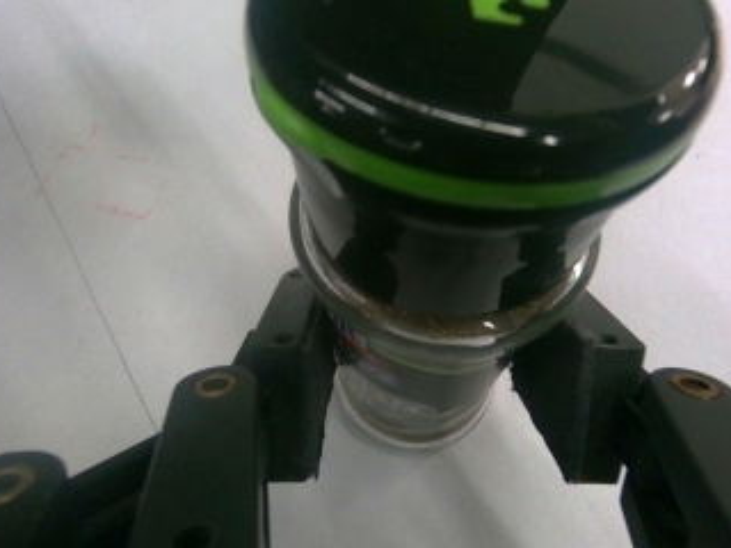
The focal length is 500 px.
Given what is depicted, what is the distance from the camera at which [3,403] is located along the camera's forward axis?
13.5cm

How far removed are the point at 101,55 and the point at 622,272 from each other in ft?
0.701

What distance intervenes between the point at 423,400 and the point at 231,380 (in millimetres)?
29

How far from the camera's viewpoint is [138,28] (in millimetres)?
213

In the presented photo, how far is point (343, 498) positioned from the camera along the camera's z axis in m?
0.121

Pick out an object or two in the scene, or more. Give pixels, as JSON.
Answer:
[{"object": "heavy black cap", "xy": [483, 78]}]

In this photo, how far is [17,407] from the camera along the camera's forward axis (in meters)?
0.135

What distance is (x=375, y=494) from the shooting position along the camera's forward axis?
0.122 meters

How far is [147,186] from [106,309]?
0.152 ft

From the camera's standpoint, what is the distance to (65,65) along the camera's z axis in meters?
0.202

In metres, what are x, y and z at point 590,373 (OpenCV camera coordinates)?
(0.032, 0.014, 0.069)

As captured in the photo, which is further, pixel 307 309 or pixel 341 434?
pixel 341 434

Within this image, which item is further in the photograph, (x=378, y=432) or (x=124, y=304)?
(x=124, y=304)

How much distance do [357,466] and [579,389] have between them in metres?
0.071

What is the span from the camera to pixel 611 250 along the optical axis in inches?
6.05

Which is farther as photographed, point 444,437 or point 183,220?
point 183,220

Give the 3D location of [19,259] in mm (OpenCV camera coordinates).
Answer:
(-108, -5, 157)

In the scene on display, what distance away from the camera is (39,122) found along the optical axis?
0.186m
